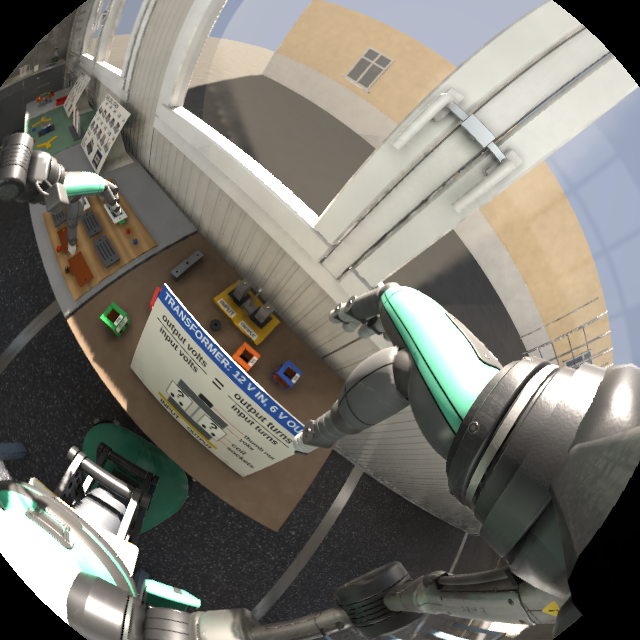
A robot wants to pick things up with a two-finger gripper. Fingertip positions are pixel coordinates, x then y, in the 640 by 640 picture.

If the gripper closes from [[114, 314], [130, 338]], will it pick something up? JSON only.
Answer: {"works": false, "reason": "finger_hits_object"}

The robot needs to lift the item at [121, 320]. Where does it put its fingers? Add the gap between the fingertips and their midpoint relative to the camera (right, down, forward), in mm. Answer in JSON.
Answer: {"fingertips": [[105, 330], [126, 310]], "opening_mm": 85, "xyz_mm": [-549, 0, 476]}

